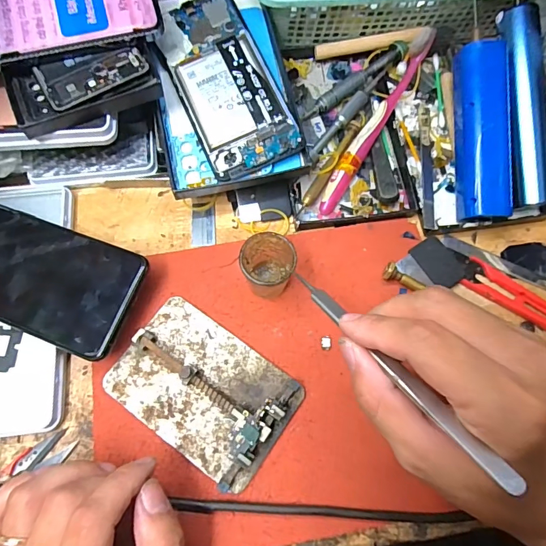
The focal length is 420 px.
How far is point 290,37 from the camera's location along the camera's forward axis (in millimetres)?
367

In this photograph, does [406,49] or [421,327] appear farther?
[406,49]

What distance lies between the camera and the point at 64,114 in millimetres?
285

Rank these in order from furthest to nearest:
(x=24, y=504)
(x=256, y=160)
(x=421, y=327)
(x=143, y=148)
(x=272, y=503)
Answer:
(x=143, y=148)
(x=256, y=160)
(x=272, y=503)
(x=24, y=504)
(x=421, y=327)

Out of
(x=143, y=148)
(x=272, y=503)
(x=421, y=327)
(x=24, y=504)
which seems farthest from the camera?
(x=143, y=148)

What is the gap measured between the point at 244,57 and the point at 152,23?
6.9cm

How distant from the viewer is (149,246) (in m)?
0.329

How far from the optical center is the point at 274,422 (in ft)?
0.912

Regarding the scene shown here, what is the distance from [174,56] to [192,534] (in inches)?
13.17

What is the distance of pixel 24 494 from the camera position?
0.707 ft

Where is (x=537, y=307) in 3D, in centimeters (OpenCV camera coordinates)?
(19.6, 2.5, 31.6)

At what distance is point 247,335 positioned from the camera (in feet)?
1.004

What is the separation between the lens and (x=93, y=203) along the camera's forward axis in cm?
34.2

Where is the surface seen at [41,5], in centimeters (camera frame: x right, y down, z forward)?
(-16.0, -18.4, 28.6)

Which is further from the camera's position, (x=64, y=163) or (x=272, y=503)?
(x=64, y=163)

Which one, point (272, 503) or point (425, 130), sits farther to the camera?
point (425, 130)

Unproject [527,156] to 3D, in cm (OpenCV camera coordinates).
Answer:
(19.5, -9.0, 32.5)

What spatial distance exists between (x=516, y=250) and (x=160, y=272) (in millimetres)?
277

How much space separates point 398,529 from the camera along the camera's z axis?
0.892 ft

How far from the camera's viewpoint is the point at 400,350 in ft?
0.625

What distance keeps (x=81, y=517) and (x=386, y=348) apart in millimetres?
163

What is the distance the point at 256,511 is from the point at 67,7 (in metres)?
0.359

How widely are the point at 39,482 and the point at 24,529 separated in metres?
0.021
